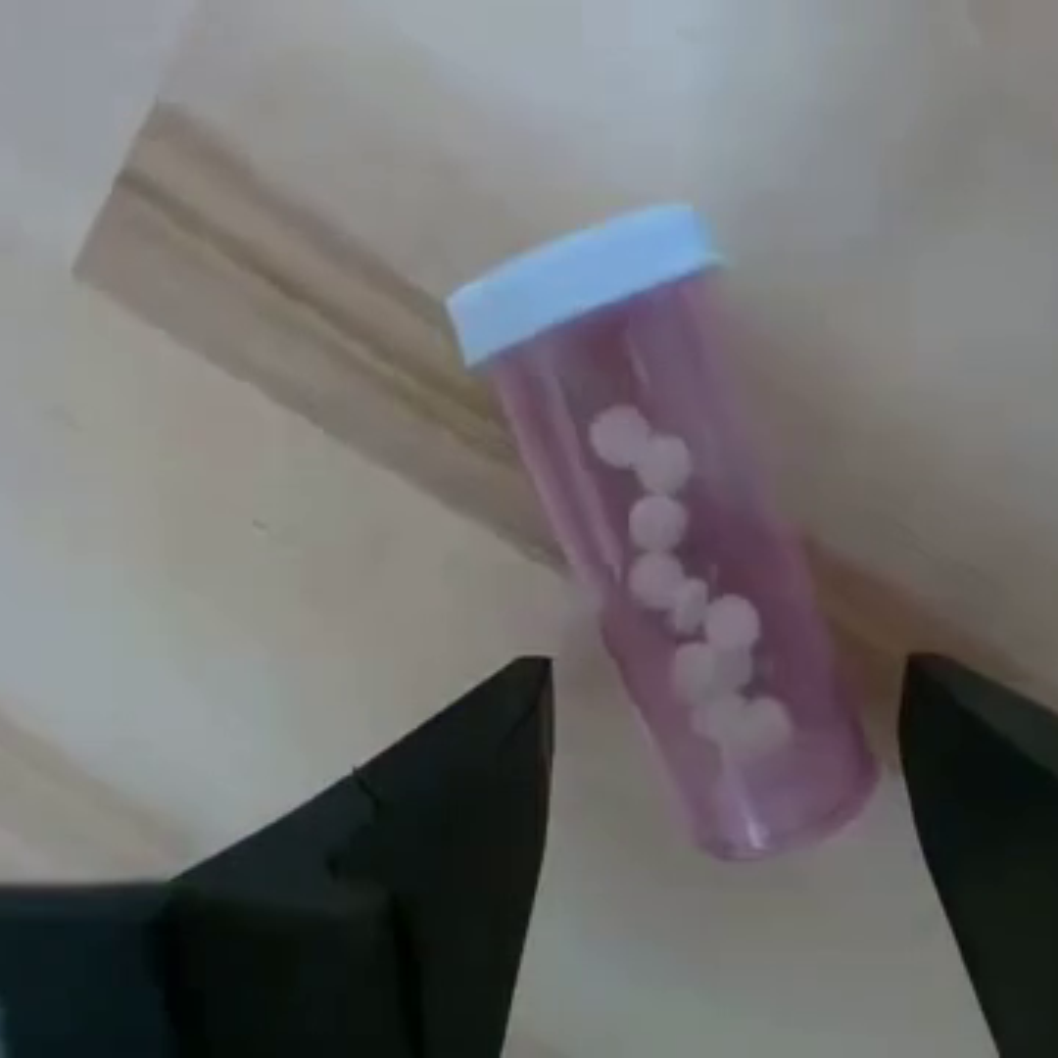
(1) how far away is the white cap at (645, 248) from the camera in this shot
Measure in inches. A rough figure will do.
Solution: About 4in.
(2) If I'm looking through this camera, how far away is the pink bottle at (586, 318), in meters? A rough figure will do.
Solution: Its depth is about 0.09m.
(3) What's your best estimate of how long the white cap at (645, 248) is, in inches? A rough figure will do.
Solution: It's about 1in long.
